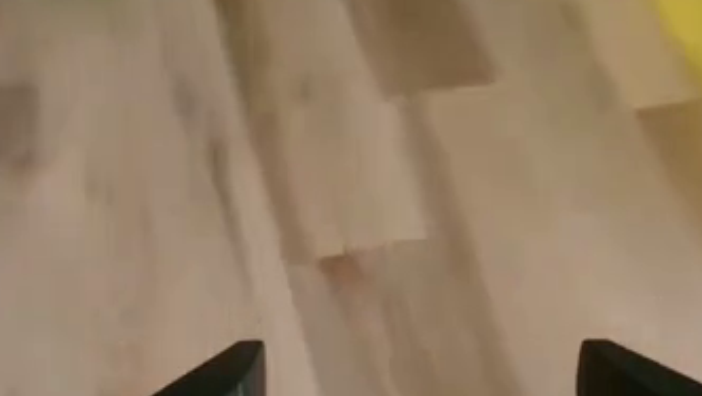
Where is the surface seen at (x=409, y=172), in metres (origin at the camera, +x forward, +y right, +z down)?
(0.212, 0.018, -0.008)

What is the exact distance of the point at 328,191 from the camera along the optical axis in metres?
0.204

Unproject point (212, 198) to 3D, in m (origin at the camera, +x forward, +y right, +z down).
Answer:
(0.197, -0.039, 0.000)

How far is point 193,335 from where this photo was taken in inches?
6.98

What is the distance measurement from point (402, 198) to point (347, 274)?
0.101ft

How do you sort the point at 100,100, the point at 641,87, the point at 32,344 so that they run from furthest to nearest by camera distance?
1. the point at 641,87
2. the point at 100,100
3. the point at 32,344

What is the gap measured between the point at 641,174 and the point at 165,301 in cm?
15.7

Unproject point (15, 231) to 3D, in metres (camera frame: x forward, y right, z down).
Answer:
(0.183, -0.089, 0.009)

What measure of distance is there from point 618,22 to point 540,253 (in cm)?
10.7

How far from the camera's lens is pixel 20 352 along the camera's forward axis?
0.553ft

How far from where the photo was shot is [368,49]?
232 millimetres

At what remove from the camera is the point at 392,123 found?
0.721 feet

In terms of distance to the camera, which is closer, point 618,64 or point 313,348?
point 313,348

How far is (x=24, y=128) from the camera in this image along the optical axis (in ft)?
0.650

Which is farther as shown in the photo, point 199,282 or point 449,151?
point 449,151

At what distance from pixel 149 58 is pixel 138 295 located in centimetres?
7.8

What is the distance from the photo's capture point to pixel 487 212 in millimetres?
210

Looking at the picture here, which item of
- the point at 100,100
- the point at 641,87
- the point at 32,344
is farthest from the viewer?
the point at 641,87

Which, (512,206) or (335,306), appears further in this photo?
(512,206)

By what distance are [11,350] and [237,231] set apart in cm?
6.4

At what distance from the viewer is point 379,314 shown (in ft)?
0.618

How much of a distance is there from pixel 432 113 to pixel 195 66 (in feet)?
0.250

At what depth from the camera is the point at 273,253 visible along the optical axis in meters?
0.192
